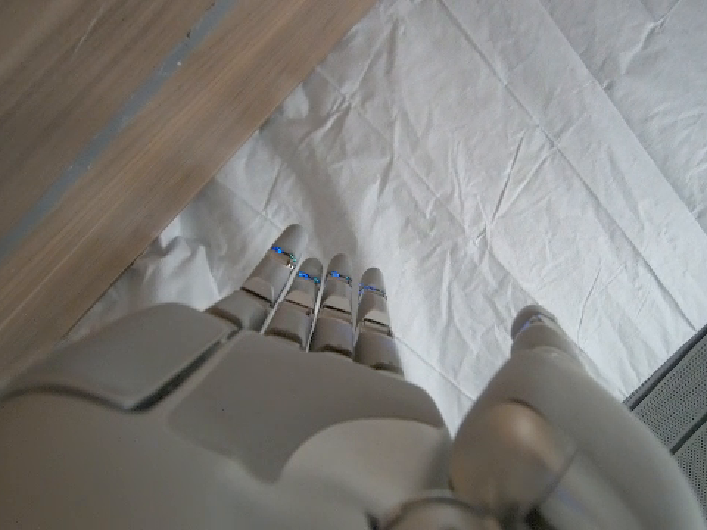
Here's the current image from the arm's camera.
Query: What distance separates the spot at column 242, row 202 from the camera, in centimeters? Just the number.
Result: 51.2
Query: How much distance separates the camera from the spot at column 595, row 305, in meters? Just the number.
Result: 0.573
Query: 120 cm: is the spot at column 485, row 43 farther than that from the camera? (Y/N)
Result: N.
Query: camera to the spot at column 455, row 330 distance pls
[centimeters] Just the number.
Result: 56.6
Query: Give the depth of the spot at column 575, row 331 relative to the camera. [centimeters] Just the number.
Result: 58.0
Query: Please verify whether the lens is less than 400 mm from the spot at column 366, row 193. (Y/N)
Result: N.
